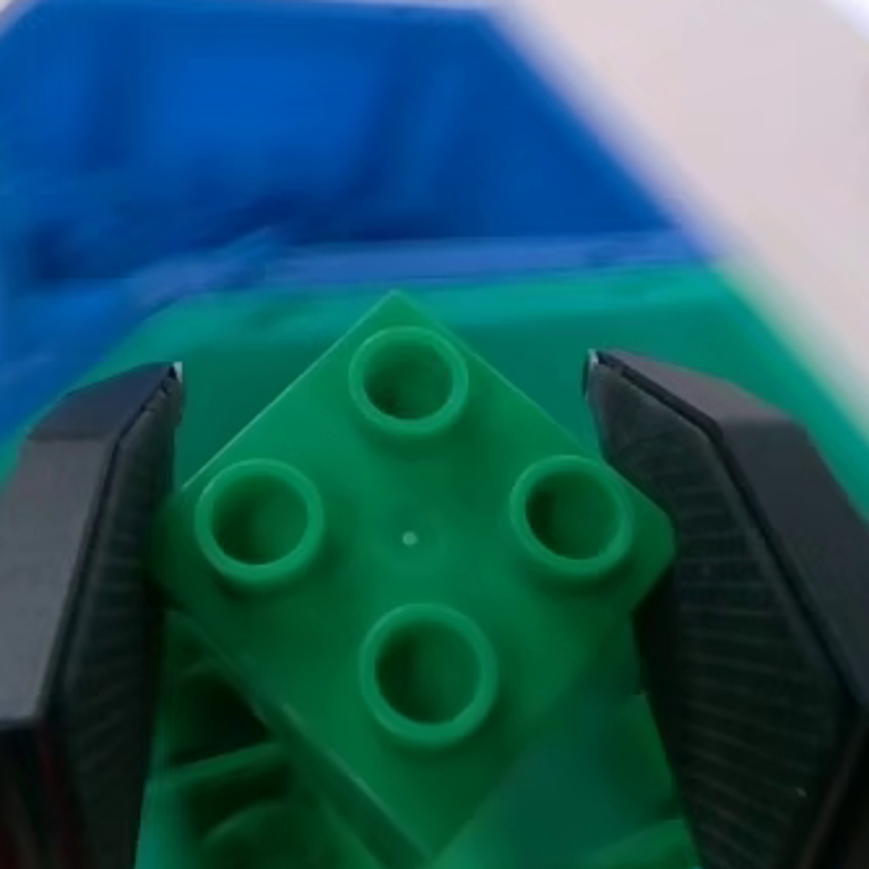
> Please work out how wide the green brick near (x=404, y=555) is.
3.2cm
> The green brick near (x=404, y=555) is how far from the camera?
7.7cm
